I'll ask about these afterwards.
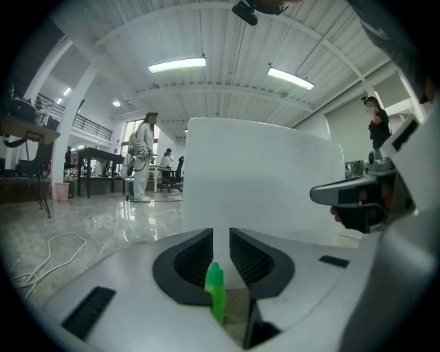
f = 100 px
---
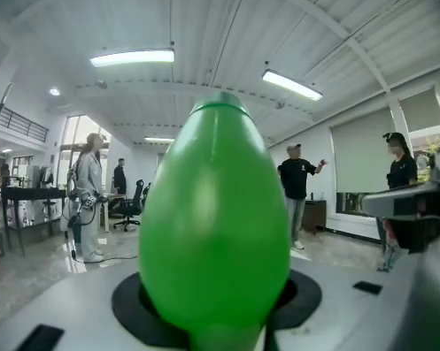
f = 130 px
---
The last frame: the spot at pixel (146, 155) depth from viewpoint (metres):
5.0
